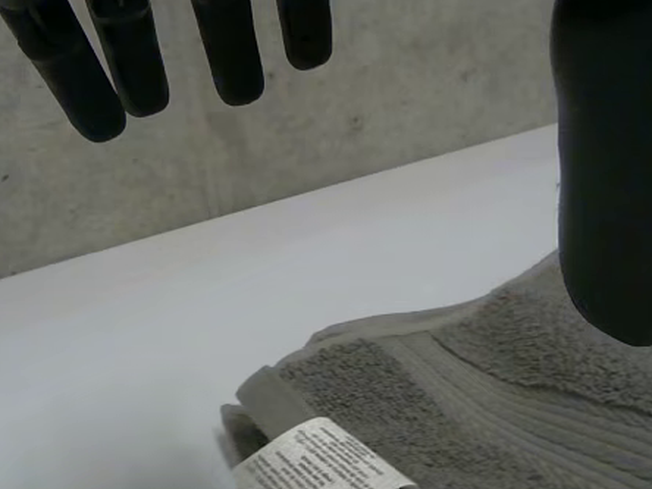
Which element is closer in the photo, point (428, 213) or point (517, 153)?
point (428, 213)

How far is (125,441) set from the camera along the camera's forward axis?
0.33m

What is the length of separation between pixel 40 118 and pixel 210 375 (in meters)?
0.36

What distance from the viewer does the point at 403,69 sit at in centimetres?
78.2

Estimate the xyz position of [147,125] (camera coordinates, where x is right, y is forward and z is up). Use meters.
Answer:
(-0.197, 0.625, 0.131)

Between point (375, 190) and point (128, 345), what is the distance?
383 mm

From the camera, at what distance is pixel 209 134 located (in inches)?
26.13

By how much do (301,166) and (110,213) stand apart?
0.793 feet

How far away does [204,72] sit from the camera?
2.115 feet

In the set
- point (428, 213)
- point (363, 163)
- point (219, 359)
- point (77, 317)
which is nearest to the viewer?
point (219, 359)

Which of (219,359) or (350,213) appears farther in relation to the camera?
(350,213)

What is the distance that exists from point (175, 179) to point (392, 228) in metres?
0.26

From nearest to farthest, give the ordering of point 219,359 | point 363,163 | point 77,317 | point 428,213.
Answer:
1. point 219,359
2. point 77,317
3. point 428,213
4. point 363,163

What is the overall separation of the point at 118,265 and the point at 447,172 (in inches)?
16.70

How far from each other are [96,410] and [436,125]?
2.062ft

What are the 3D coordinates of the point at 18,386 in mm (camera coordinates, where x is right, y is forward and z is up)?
(-213, 391, -99)

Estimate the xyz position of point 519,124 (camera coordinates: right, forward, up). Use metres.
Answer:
(0.304, 0.917, 0.191)

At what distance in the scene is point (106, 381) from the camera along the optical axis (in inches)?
15.09

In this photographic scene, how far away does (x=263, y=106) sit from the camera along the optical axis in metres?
0.69

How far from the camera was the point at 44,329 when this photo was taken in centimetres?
46.5

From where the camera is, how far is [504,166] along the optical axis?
0.74 metres

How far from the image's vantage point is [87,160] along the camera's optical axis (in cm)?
60.2
